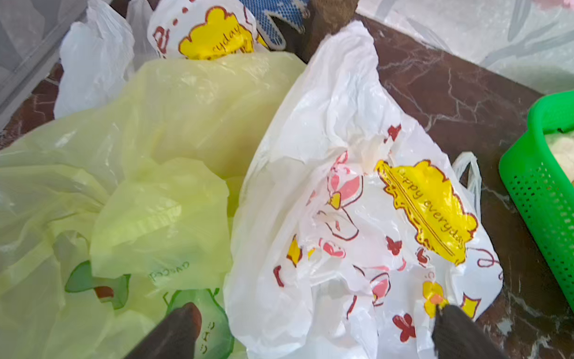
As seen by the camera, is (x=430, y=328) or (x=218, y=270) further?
(x=430, y=328)

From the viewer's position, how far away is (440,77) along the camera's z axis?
1.503 feet

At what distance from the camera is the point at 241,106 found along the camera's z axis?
0.749 feet

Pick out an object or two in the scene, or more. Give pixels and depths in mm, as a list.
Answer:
- yellow-green avocado-print bag (158, 118): 213 mm

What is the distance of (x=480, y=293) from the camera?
0.277m

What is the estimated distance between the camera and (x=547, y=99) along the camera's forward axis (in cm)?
36.1

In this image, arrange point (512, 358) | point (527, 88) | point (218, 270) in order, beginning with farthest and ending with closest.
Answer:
point (527, 88)
point (512, 358)
point (218, 270)

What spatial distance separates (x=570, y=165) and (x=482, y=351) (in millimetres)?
445

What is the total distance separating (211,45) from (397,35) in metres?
0.350

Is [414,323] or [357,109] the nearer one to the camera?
[357,109]

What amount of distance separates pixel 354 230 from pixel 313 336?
3.08 inches

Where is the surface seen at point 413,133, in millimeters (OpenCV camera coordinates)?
(103, -36, 245)

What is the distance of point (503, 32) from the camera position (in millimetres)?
459

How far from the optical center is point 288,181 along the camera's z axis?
21.7cm

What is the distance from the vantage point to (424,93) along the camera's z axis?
44.0 centimetres

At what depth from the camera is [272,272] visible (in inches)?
8.13

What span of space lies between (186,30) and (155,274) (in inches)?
6.50

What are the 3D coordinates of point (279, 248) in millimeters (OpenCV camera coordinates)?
(-4, 40, 208)
